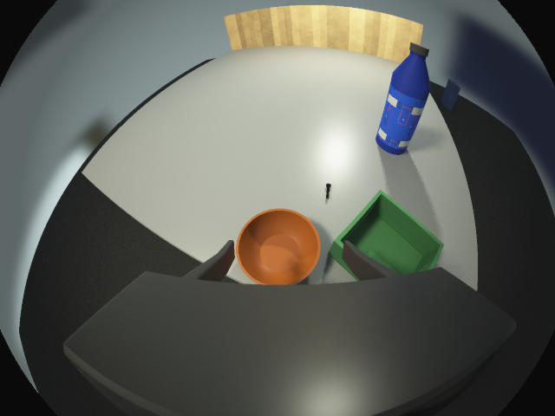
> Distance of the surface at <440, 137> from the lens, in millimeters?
Around 316 mm
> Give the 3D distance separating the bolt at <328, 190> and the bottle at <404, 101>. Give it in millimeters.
Around 188 mm
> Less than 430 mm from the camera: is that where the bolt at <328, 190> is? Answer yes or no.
Yes
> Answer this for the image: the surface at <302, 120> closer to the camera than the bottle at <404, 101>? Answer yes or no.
No
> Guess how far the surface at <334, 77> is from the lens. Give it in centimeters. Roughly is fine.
Around 50 cm
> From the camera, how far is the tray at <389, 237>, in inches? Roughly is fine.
Around 9 in
